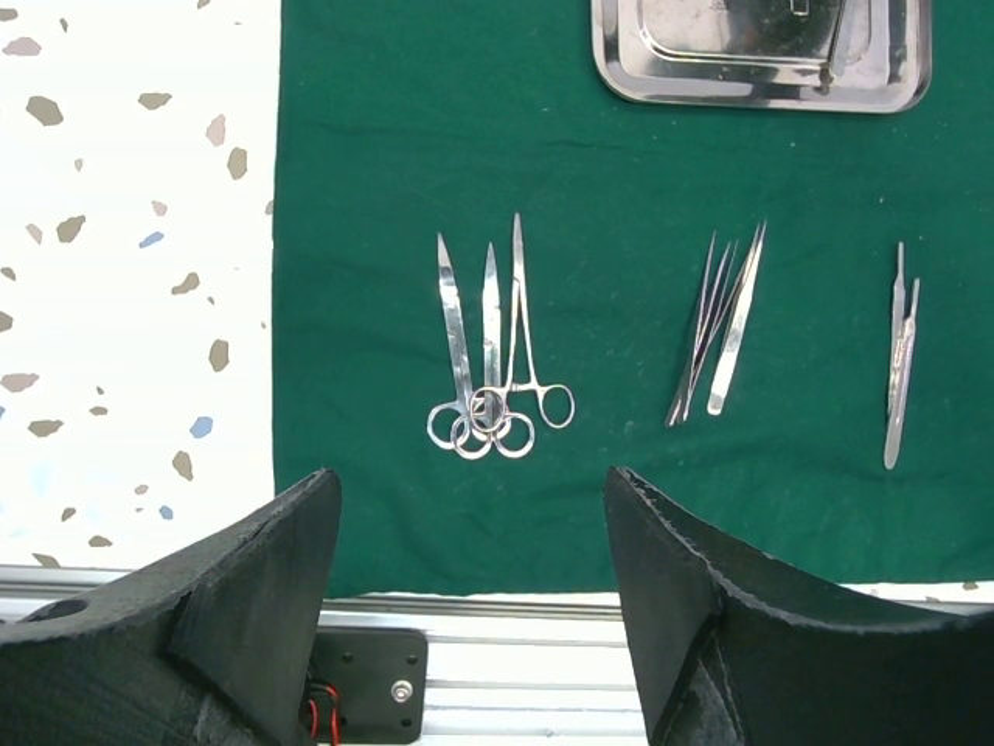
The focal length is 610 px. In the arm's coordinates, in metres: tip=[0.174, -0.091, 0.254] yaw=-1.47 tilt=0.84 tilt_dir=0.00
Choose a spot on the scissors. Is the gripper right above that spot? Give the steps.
Scissors: at (488, 395)
Where the gripper would land: (445, 413)
Error right in the image ≈ 0.027 m
Error up in the image ≈ 0.011 m
Image right, in the arm's axes = (cos(yaw), sin(yaw)) = (cos(-1.47), sin(-1.47)) = (0.101, -0.995)
Image up, in the arm's axes = (-sin(yaw), cos(yaw)) = (0.995, 0.101)
Move = error right × image right + error up × image up = 0.027 × (0.101, -0.995) + 0.011 × (0.995, 0.101) = (0.014, -0.026) m
Target = tip + move = (0.174, -0.091) + (0.014, -0.026) = (0.188, -0.117) m
Length of the move = √(0.014² + (-0.026)²) = 0.030 m
Lined up (within 0.02 m)? 0.030 ≥ 0.02, so no
